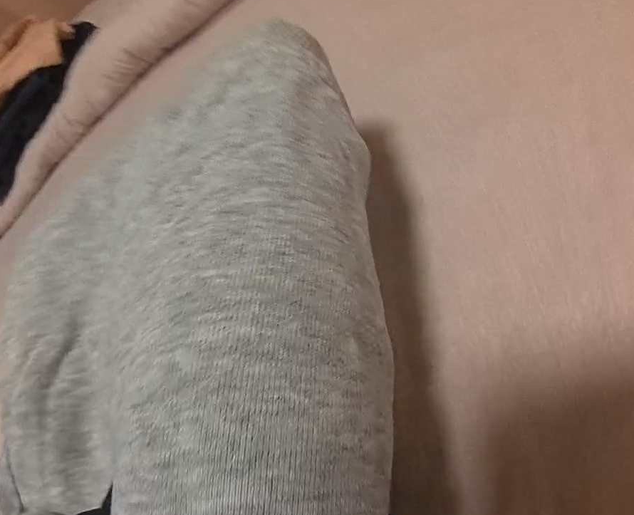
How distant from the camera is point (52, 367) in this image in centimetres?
13.7

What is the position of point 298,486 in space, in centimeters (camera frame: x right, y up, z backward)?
(-0.2, -3.7, -6.4)

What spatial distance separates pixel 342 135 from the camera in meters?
0.13

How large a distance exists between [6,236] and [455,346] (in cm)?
82.5

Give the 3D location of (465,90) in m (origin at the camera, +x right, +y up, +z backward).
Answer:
(0.065, 0.074, -0.174)

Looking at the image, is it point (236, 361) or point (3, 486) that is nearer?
point (236, 361)

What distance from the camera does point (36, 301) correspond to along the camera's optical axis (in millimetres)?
149

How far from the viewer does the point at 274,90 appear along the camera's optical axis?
0.432 ft

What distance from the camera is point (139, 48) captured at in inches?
19.32

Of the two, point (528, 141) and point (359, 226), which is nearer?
point (359, 226)

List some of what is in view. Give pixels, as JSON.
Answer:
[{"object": "sheet", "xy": [594, 161]}]

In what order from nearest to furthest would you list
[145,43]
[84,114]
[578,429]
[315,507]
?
[315,507] < [578,429] < [145,43] < [84,114]

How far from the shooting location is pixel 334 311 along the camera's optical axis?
8.8 cm

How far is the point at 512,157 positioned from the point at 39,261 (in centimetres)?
18.7

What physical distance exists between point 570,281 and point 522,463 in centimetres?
5.2

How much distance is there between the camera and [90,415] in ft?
0.43

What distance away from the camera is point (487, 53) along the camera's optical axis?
0.18 meters

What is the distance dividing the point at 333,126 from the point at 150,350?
3.31 inches
